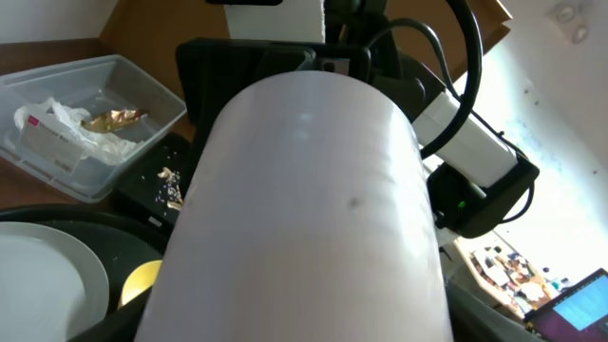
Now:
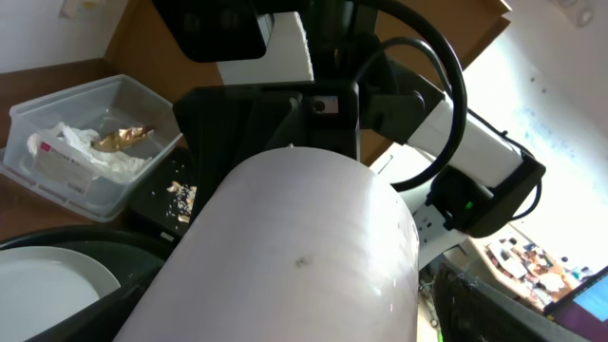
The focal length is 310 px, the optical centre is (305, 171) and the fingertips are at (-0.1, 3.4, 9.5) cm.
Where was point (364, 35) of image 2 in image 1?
[373, 14]
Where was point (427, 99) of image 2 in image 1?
[427, 88]
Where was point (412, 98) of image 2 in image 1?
[414, 85]
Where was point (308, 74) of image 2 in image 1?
[320, 36]
